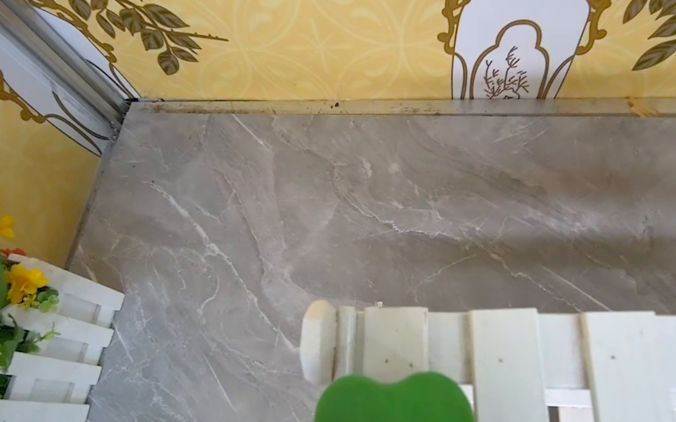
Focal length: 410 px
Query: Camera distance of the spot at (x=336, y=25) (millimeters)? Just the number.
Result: 456
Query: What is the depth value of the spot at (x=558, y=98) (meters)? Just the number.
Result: 0.481
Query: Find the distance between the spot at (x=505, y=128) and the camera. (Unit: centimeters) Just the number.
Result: 46.6
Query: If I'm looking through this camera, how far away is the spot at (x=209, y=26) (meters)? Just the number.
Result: 0.486
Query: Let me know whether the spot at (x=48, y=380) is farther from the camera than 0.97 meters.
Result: No
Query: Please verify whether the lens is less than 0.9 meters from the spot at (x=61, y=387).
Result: Yes
